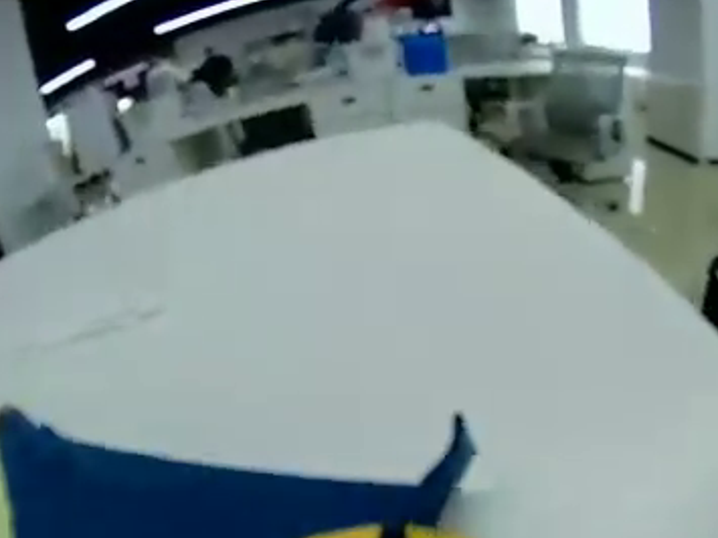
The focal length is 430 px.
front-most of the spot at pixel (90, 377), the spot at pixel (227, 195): The spot at pixel (90, 377).
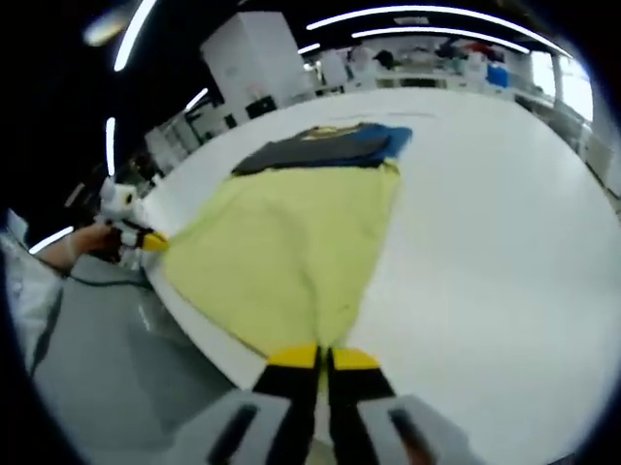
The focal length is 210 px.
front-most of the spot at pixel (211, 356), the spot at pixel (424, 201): The spot at pixel (211, 356).
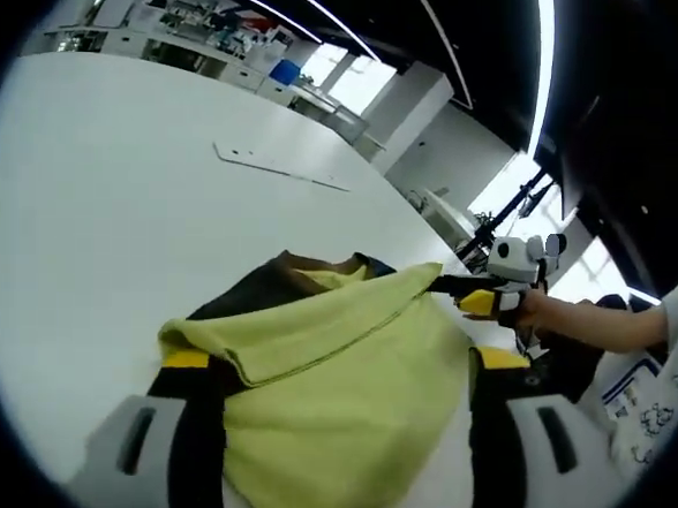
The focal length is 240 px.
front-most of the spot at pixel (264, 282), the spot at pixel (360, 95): The spot at pixel (264, 282).
